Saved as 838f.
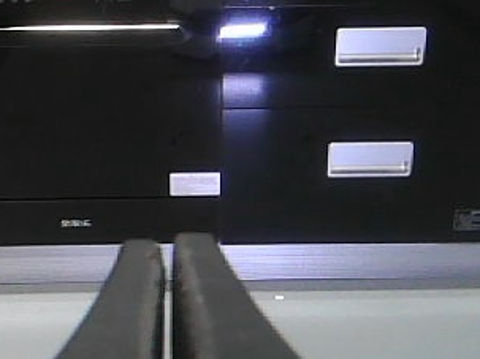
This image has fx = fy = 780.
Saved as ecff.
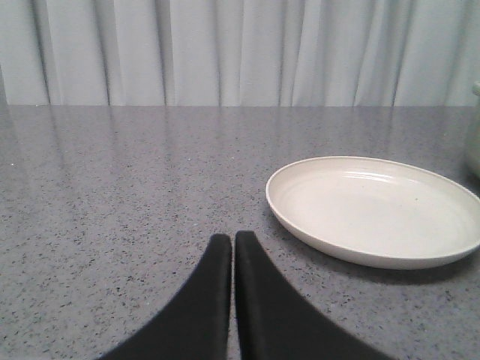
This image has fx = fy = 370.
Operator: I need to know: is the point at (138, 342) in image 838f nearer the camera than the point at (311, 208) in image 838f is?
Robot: yes
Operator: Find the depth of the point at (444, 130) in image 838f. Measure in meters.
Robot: 1.6 m, roughly.
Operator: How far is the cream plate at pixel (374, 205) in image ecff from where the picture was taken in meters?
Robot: It's 0.4 m away.
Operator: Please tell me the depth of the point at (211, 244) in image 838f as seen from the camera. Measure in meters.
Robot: Maybe 0.1 m.
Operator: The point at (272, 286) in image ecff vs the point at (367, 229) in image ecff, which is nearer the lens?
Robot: It looks like the point at (272, 286) in image ecff is nearer.
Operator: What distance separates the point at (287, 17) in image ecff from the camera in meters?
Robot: Its depth is about 0.7 m.
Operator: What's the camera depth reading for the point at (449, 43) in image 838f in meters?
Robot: 1.5 m, roughly.
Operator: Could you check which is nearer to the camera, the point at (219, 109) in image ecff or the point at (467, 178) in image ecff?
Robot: the point at (467, 178) in image ecff
